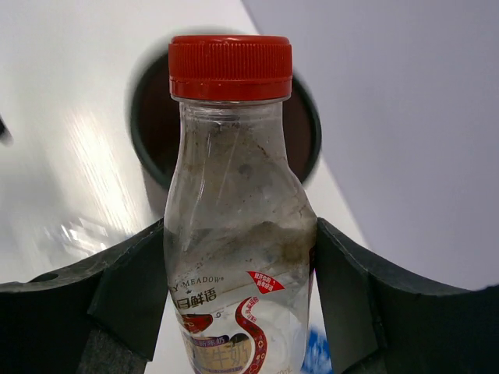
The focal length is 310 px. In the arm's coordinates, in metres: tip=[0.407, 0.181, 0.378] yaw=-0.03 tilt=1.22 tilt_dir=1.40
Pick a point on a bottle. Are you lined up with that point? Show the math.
Bottle: pixel (242, 221)
Going straight down, the gripper lands at: (244, 224)
Gap right in the picture ≈ -0.015 m
Gap up in the picture ≈ -0.008 m
Picture right, in the arm's axes = (cos(yaw), sin(yaw)) = (cos(-0.03), sin(-0.03)) = (1.000, -0.030)
Picture up, in the arm's axes = (-sin(yaw), cos(yaw)) = (0.030, 1.000)
Move = gap right × picture right + gap up × picture up = -0.015 × (1.000, -0.030) + (-0.008) × (0.030, 1.000) = (-0.015, -0.008) m
Target = tip + move = (0.407, 0.181) + (-0.015, -0.008) = (0.392, 0.173) m
Length of the move = √((-0.015)² + (-0.008)²) = 0.017 m
Lined up (within 0.02 m)? 0.017 < 0.02, so yes
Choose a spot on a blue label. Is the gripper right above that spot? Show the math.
Blue label: pixel (317, 358)
Going straight down, the gripper lands at: (244, 224)
Gap right in the picture ≈ 0.215 m
Gap up in the picture ≈ -0.128 m
Picture right, in the arm's axes = (cos(yaw), sin(yaw)) = (cos(-0.03), sin(-0.03)) = (1.000, -0.030)
Picture up, in the arm's axes = (-sin(yaw), cos(yaw)) = (0.030, 1.000)
Move = gap right × picture right + gap up × picture up = 0.215 × (1.000, -0.030) + (-0.128) × (0.030, 1.000) = (0.211, -0.134) m
Target = tip + move = (0.407, 0.181) + (0.211, -0.134) = (0.618, 0.047) m
Length of the move = √(0.211² + (-0.134)²) = 0.250 m
Lined up (within 0.02 m)? 0.250 ≥ 0.02, so no
